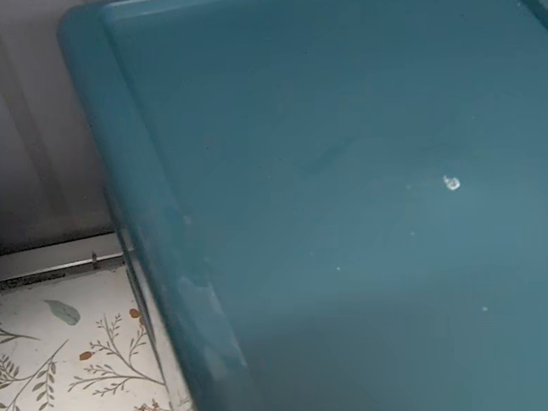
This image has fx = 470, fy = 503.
### i need the depth for the spot at pixel (5,105)
Give it in metres.
About 0.292 m

### I'm checking: the spot at pixel (317,362) further than 0.058 m from the camera? True or false?
True

### Could you estimate how far the spot at pixel (497,141) is from the camera in metres?
About 0.154 m

### Relative to the spot at pixel (339,367), how far back does the spot at pixel (460,88) sit in metres?
About 0.062 m

### the spot at pixel (516,85) further than 0.4 m from cam
True or false?
False

### Are the camera and the spot at pixel (539,162) separated by more than 0.2 m? True or false?
False

### Estimate the distance that separates the spot at pixel (460,88) and the spot at pixel (317,362). Give it in metres.
About 0.106 m

